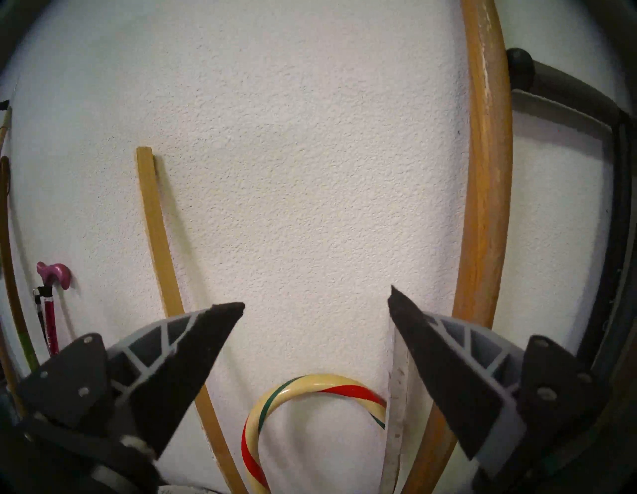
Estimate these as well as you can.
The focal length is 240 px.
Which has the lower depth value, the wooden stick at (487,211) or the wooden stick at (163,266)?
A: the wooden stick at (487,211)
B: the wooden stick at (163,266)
A
